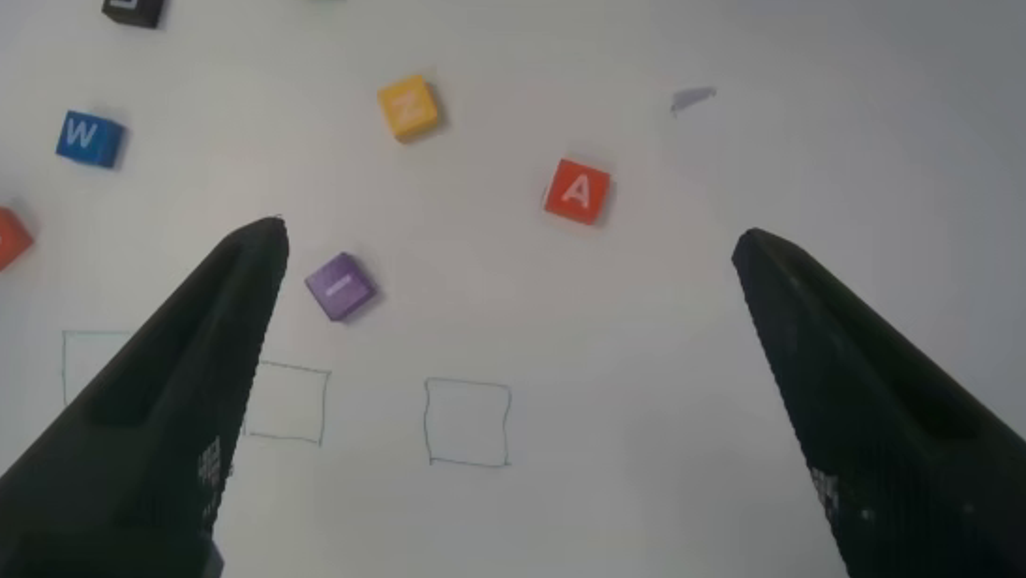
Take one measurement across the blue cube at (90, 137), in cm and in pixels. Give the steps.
Actual size: about 2.9 cm
Opposite edges: (84, 161), (96, 116)
Size in pixels = sqrt((96 - 84)^2 + (161 - 116)^2) = 47 px
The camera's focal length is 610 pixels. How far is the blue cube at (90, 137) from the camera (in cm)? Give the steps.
Depth = focal length * actual size / size in pixels = 610 * 2.9 / 47 = 37.6 cm
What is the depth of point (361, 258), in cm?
37.2
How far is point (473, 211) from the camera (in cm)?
36.9
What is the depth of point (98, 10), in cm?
40.2
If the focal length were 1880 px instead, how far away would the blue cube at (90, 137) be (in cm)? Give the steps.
Depth = focal length * actual size / size in pixels = 1880 * 2.9 / 47 = 116.0 cm
